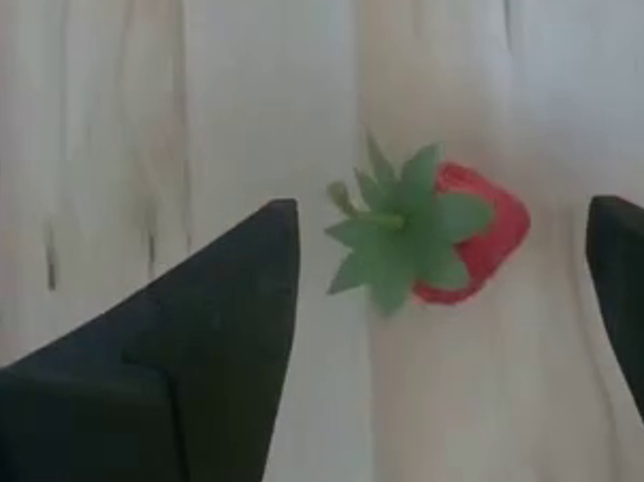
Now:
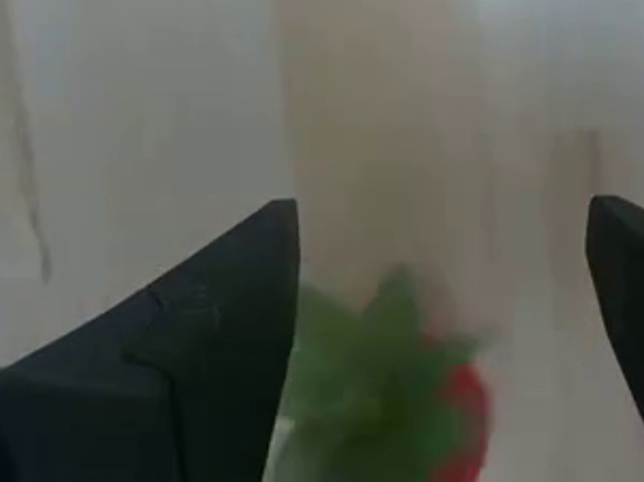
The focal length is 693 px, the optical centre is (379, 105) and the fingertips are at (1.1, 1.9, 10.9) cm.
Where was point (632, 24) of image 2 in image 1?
[602, 129]
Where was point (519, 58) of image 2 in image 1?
[523, 147]
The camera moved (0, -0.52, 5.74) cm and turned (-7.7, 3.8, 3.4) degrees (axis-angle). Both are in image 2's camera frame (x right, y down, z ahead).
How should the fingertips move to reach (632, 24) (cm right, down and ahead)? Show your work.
Match in image 1: (602, 129)
Lens distortion: small
With the camera's turn undone = (602, 129) rotated by (7.7, -3.8, -3.4) degrees = (552, 24)
Shift in x = 552 - 632 = -80 px
Pixels from centre = 552 - 379 = 173 px
Depth = (focal length * move right - pixels from centre * move ahead) / shift = (693 * 0 - 173 * 5.74) / (-80) = (0 - 993.02) / (-80) = -993.02 / (-80) = 12.4 cm
Right of the camera = (x - centre x) * depth / focal length = (632 - 379) * 12.4 / 693 = 4.5 cm
Down from the camera = (y - centre y) * depth / focal length = (24 - 105) * 12.4 / 693 = -1.4 cm
Offset = (right, down, depth) - fingertips = (4.5, -1.4, 12.4) - (1.1, 1.9, 10.9) = (3.4, -3.3, 1.5) cm
Between the fingers? no
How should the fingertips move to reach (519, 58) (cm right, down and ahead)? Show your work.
Match in image 1: (523, 147)
Lens distortion: small
With the camera's turn undone = (523, 147) rotated by (7.7, -3.8, -3.4) degrees = (475, 47)
Shift in x = 475 - 519 = -44 px
Pixels from centre = 475 - 379 = 96 px
Depth = (focal length * move right - pixels from centre * move ahead) / shift = (693 * 0 - 96 * 5.74) / (-44) = (0 - 551.04) / (-44) = -551.04 / (-44) = 12.5 cm
Right of the camera = (x - centre x) * depth / focal length = (519 - 379) * 12.5 / 693 = 2.5 cm
Down from the camera = (y - centre y) * depth / focal length = (58 - 105) * 12.5 / 693 = -0.8 cm
Offset = (right, down, depth) - fingertips = (2.5, -0.8, 12.5) - (1.1, 1.9, 10.9) = (1.4, -2.7, 1.6) cm
Between the fingers? no
